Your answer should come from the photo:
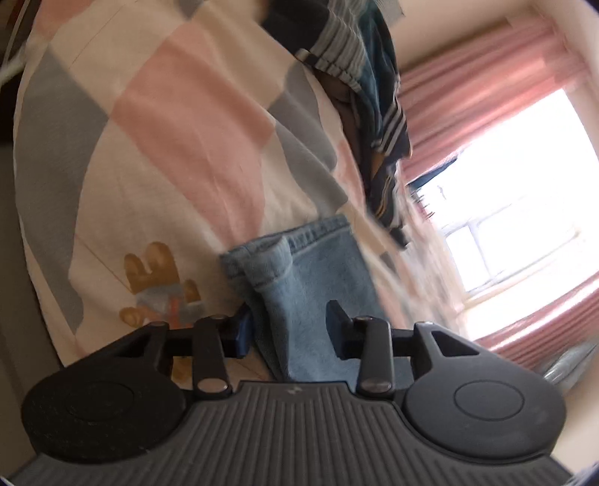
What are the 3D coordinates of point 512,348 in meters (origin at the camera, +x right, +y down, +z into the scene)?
(1.753, 0.889, 1.582)

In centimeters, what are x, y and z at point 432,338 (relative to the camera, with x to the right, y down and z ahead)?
(4.6, 3.3, 8.0)

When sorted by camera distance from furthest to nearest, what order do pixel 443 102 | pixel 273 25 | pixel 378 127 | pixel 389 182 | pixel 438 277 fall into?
pixel 443 102 → pixel 438 277 → pixel 389 182 → pixel 378 127 → pixel 273 25

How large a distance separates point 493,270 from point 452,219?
75.2 centimetres

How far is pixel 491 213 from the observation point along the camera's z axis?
232.7 centimetres

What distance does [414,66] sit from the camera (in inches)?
68.46

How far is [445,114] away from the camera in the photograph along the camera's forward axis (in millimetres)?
1619

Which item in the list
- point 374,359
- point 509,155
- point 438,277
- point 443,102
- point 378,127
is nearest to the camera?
point 374,359

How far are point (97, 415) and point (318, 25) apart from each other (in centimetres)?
36.9

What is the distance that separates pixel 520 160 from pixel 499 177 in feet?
1.133

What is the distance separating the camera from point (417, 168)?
1.770 meters

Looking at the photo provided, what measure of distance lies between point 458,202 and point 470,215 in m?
0.199

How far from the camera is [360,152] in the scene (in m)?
0.438

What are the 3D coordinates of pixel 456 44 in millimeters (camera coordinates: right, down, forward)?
(1293, -1545, 1519)

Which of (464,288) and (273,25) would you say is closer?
(273,25)

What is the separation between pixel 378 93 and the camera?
1.286ft

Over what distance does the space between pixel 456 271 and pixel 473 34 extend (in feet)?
7.552

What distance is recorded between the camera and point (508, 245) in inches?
89.92

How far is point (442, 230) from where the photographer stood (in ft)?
8.533

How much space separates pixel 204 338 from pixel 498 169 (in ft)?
10.080

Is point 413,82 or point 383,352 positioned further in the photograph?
point 413,82

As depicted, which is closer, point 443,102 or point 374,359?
point 374,359

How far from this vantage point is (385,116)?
40.0 cm
